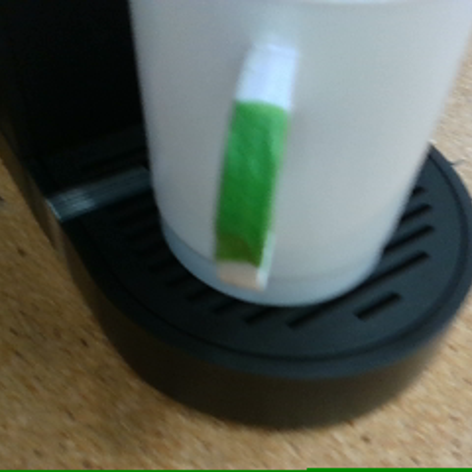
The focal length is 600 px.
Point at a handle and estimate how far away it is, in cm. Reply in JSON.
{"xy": [262, 103], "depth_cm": 8.4}
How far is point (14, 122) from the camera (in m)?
0.177
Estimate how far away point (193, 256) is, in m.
0.152
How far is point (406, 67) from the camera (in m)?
0.101
